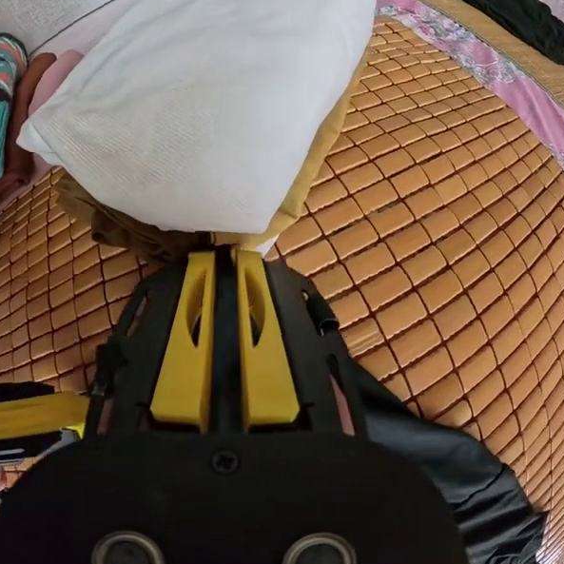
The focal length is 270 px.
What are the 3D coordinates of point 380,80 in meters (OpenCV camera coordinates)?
(0.170, -0.302, 0.334)

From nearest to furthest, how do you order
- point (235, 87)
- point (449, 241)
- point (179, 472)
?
point (179, 472) → point (235, 87) → point (449, 241)

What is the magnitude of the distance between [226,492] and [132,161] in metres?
0.19

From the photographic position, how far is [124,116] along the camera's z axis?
14.5 cm

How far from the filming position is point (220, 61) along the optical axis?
0.14 metres

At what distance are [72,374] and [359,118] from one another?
480 millimetres

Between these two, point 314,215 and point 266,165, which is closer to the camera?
point 266,165

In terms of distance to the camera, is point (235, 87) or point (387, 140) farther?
point (387, 140)

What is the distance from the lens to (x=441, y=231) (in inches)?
10.27

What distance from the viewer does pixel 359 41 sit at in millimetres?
180

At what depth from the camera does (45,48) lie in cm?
32.4

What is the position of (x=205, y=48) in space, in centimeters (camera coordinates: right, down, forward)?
(-4.8, -17.1, 14.4)

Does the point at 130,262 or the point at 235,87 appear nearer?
the point at 235,87

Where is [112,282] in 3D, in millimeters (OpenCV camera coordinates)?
(-194, 4, 268)

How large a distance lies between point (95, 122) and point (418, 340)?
0.33 metres

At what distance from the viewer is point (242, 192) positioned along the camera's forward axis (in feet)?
0.56

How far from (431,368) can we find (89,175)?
1.071 ft

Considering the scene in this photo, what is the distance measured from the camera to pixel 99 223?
216 millimetres

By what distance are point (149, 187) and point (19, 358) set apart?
1.104 feet

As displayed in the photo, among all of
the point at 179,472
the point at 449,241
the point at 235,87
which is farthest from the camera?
the point at 449,241

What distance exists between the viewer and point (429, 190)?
276mm

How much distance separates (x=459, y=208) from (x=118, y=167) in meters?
0.34

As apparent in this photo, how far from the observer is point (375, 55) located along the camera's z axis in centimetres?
35.5
